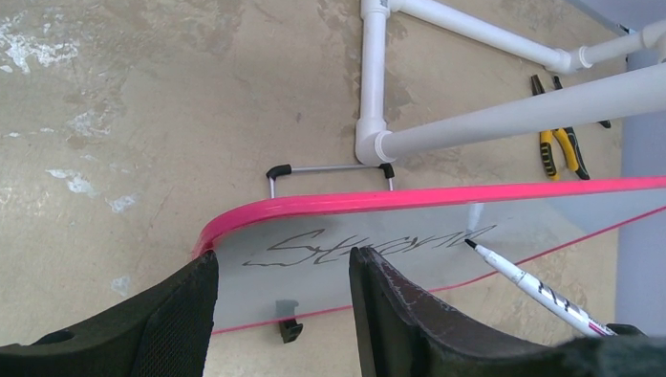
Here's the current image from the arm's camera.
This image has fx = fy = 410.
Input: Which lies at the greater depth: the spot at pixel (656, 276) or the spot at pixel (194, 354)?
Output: It's the spot at pixel (656, 276).
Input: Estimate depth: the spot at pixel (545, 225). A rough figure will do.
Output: The depth is 265 mm.
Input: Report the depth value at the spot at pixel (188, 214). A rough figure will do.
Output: I'd estimate 375 mm.
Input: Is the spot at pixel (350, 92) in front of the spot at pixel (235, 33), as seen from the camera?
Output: nope
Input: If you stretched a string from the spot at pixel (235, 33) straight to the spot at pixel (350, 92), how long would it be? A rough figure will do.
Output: Around 141 mm, point to point.
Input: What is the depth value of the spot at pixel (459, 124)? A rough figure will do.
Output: Depth: 340 mm.
